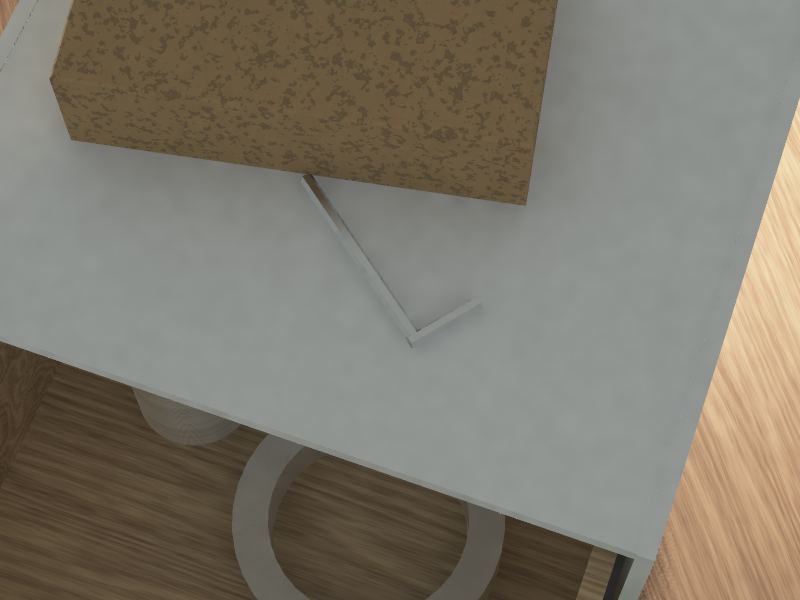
point (x=293, y=126) distance from viewpoint:
55.7 centimeters
point (x=512, y=99) depth (from camera):
55.0 centimeters
foreground pick, point (x=749, y=285) vs point (x=160, y=169):
point (x=160, y=169)
camera proximity point (x=151, y=1) vs point (x=71, y=552):
point (x=151, y=1)
true distance point (x=160, y=169) to point (x=749, y=285):
73.3 centimeters
